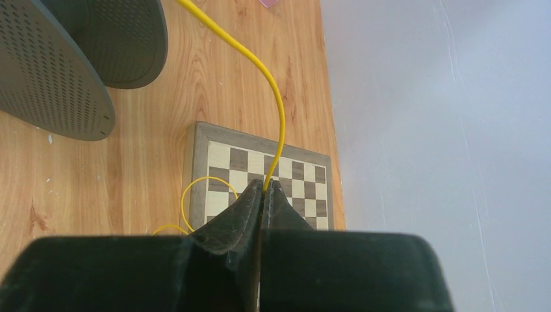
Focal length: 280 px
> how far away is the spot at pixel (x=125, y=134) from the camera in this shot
About 30.4cm.
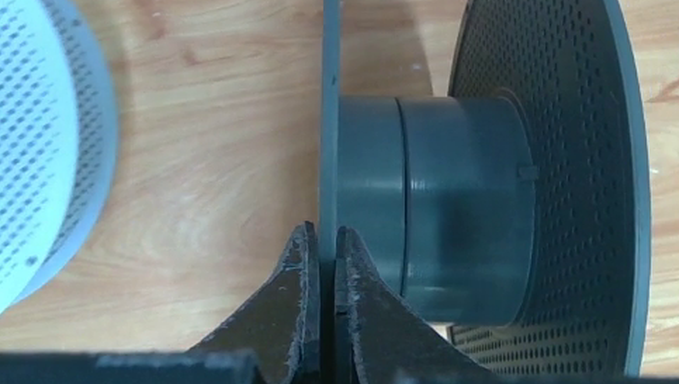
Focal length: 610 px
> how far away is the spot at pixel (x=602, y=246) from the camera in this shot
About 14.3cm.
